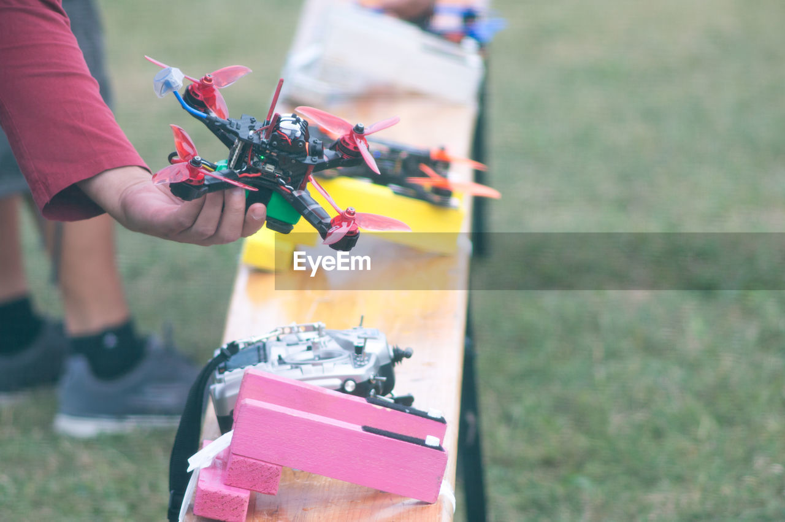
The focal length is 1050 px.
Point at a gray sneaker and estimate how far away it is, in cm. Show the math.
Pixel: (125, 395)
Endpoints: (56, 415), (195, 376)
Apparent span = sqrt((195 - 56)**2 + (415 - 376)**2) = 144 px
Physical span ~ 22.6 cm
Depth = focal length * physical span / apparent span = 1050 * 22.6 / 144 = 164.8 cm
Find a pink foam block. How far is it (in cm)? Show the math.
Pixel: (336, 449)
Endpoints: (235, 423), (442, 476)
Apparent span = sqrt((442 - 235)**2 + (476 - 423)**2) = 214 px
Physical span ~ 17.5 cm
Depth = focal length * physical span / apparent span = 1050 * 17.5 / 214 = 85.9 cm
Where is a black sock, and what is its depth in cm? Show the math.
Pixel: (111, 350)
Endpoints: (75, 353), (143, 348)
Apparent span = sqrt((143 - 75)**2 + (353 - 348)**2) = 68 px
Physical span ~ 10.4 cm
Depth = focal length * physical span / apparent span = 1050 * 10.4 / 68 = 160.6 cm
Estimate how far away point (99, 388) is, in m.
1.606
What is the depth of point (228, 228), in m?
0.896
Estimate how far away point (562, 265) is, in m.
2.142
